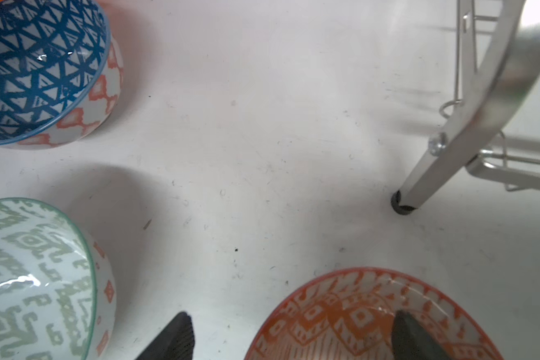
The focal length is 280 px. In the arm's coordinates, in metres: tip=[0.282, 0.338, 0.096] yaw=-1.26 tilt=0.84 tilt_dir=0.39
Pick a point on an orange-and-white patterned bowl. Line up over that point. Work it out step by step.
Orange-and-white patterned bowl: pixel (328, 355)
Spot straight below the gripper: (297, 312)
Error right in the image ≈ 0.014 m
Error up in the image ≈ -0.024 m
Image right, in the arm's axes = (cos(yaw), sin(yaw)) = (cos(-1.26), sin(-1.26)) = (0.306, -0.952)
Image up, in the arm's axes = (-sin(yaw), cos(yaw)) = (0.952, 0.306)
Move = error right · image right + error up · image up = 0.014 · (0.306, -0.952) + (-0.024) · (0.952, 0.306) = (-0.019, -0.021) m
Goal = tip + move = (0.282, 0.338) + (-0.019, -0.021) = (0.263, 0.317) m
Distance to move = √((-0.019)² + (-0.021)²) = 0.028 m
Lined up before moving (within 0.02 m)? 0.028 ≥ 0.02, so no
